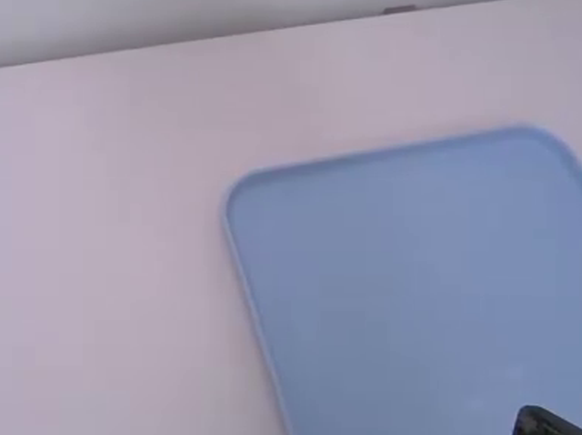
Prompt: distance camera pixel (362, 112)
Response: Maybe 0.456m.

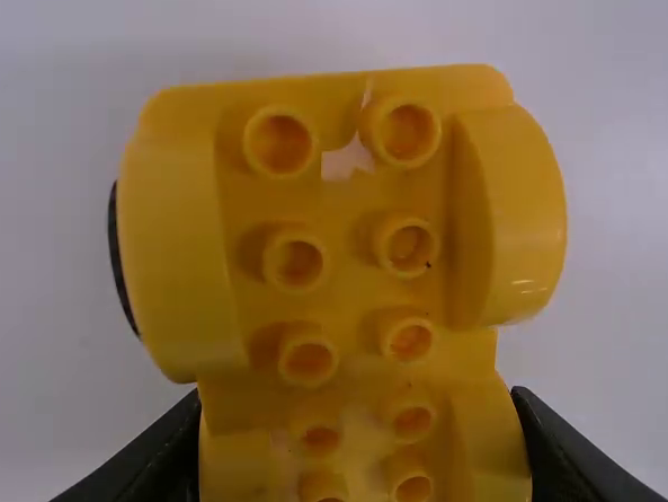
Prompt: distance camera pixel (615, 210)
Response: Maybe 0.119m.

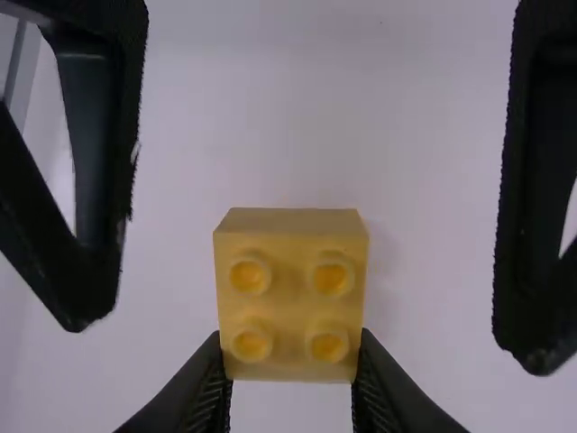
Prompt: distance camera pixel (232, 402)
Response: Maybe 0.255m.

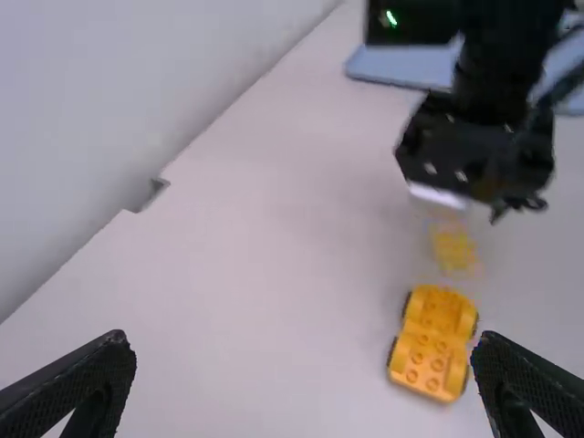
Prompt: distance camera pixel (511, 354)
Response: Maybe 0.079m.

